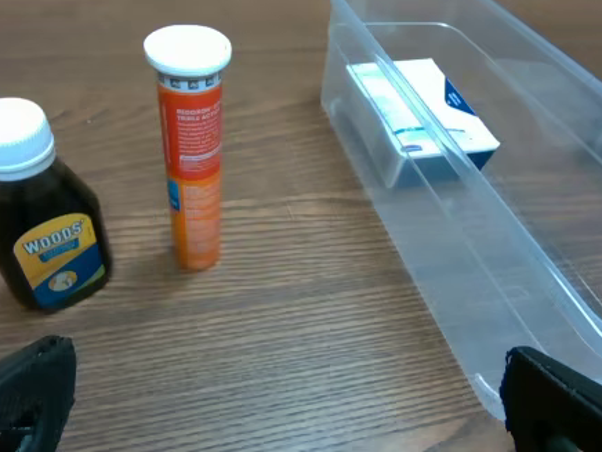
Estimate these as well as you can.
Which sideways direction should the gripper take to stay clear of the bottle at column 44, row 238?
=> right
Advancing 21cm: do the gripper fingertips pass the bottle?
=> yes
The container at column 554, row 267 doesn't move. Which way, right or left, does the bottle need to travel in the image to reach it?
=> right
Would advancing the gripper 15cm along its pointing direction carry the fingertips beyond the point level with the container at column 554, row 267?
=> yes
